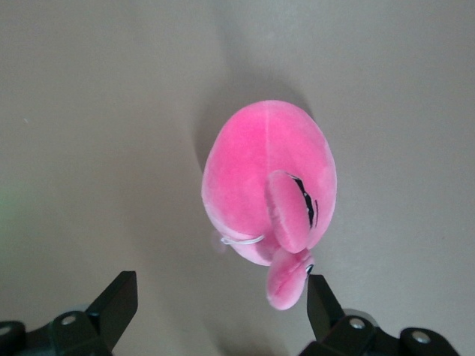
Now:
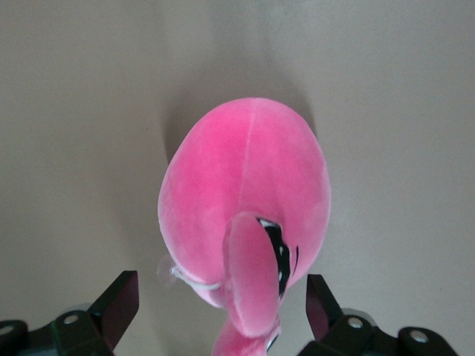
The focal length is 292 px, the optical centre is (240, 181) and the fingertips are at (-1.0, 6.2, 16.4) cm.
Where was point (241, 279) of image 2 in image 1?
[284, 206]
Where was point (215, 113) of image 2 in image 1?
[238, 115]
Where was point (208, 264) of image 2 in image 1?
[253, 222]
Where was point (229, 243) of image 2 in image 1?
[270, 188]
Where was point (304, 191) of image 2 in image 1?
[313, 159]
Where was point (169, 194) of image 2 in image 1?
[214, 179]
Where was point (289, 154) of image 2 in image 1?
[298, 134]
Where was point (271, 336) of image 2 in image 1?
[308, 262]
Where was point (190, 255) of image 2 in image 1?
[237, 219]
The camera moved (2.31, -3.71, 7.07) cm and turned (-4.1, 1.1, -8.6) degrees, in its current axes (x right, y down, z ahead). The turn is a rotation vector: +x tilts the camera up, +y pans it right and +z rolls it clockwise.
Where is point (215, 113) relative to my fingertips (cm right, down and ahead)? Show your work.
Same point in image 1: (238, 115)
Lens distortion: small
Corrected for the turn = (238, 115) rotated by (4.1, -1.1, 8.6) degrees = (244, 93)
Shift in x = 244 - 215 = 29 px
Pixels from centre = 244 - 240 = 4 px
Depth = (focal length × move right - pixels from centre × move ahead) / shift = (292 × 2.31 - 4 × 7.07) / 29 = (674.52 - 28.28) / 29 = 646.24 / 29 = 22.3 cm
Right of the camera = (x - centre x) × depth / focal length = (215 - 240) × 22.3 / 292 = -1.9 cm
Down from the camera = (y - centre y) × depth / focal length = (113 - 181) × 22.3 / 292 = -5.2 cm
Offset = (right, down, depth) - fingertips = (-1.9, -5.2, 22.3) - (-1.0, 6.2, 16.4) = (-0.9, -11.4, 5.9) cm
Between the fingers? no
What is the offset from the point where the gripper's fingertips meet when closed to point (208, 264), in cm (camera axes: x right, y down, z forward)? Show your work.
Same point in image 1: (253, 222)
Lens distortion: small
Corrected for the turn = (253, 222) rotated by (4.1, -1.1, 8.6) degrees = (243, 202)
Shift in y = 202 - 264 = -62 px
Pixels from centre = 202 - 181 = 21 px
Depth = (focal length × move down - pixels from centre × move ahead) / shift = (292 × (-3.71) - 21 × 7.07) / (-62) = (-1083.32 - 148.47) / (-62) = -1231.79 / (-62) = 19.9 cm
Right of the camera = (x - centre x) × depth / focal length = (208 - 240) × 19.9 / 292 = -2.2 cm
Down from the camera = (y - centre y) × depth / focal length = (264 - 181) × 19.9 / 292 = 5.7 cm
Offset = (right, down, depth) - fingertips = (-2.2, 5.7, 19.9) - (-1.0, 6.2, 16.4) = (-1.2, -0.5, 3.5) cm
Between the fingers? no
